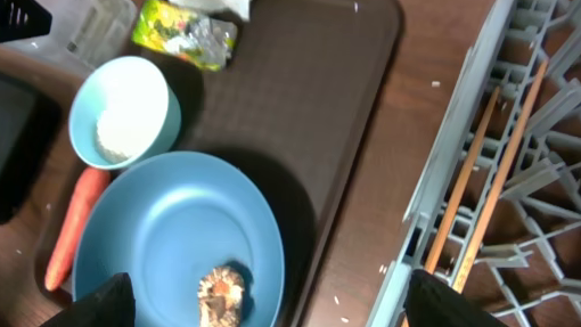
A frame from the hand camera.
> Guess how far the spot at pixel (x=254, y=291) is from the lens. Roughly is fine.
33 cm.
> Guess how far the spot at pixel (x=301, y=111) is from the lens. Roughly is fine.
36 cm.
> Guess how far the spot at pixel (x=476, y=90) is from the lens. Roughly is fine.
23 cm.
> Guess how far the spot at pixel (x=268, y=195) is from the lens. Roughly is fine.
35 cm.
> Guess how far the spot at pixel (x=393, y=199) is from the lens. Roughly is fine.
32 cm.
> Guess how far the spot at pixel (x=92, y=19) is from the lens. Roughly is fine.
39 cm.
